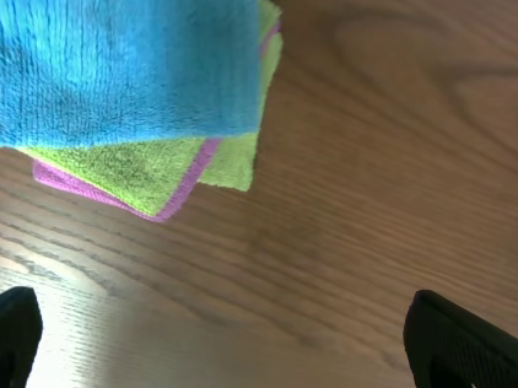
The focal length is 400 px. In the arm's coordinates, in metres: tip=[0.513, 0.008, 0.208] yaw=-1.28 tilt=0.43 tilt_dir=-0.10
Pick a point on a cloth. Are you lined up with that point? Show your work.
Cloth: at (102, 36)
Where the gripper would land: (172, 203)
Error right in the image ≈ -0.040 m
Error up in the image ≈ 0.094 m
Image right, in the arm's axes = (cos(yaw), sin(yaw)) = (cos(-1.28), sin(-1.28)) = (0.287, -0.958)
Image up, in the arm's axes = (-sin(yaw), cos(yaw)) = (0.958, 0.287)
Move = error right × image right + error up × image up = -0.040 × (0.287, -0.958) + 0.094 × (0.958, 0.287) = (0.079, 0.065) m
New position = tip + move = (0.513, 0.008) + (0.079, 0.065) = (0.592, 0.073) m
Length of the move = √(0.079² + 0.065²) = 0.102 m
Lined up (within 0.02 m)? 0.102 ≥ 0.02, so no
